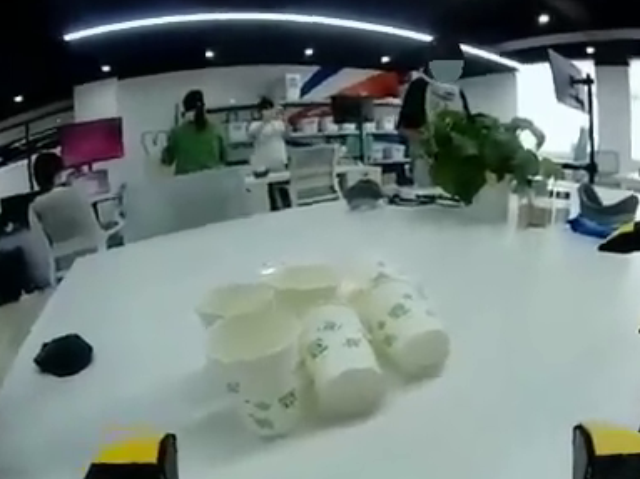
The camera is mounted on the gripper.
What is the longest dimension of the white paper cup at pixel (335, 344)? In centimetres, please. 9.7 centimetres
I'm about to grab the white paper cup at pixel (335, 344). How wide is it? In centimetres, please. 5.2 centimetres
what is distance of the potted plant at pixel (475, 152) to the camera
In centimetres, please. 79.9 centimetres
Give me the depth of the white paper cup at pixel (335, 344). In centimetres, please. 27.4 centimetres
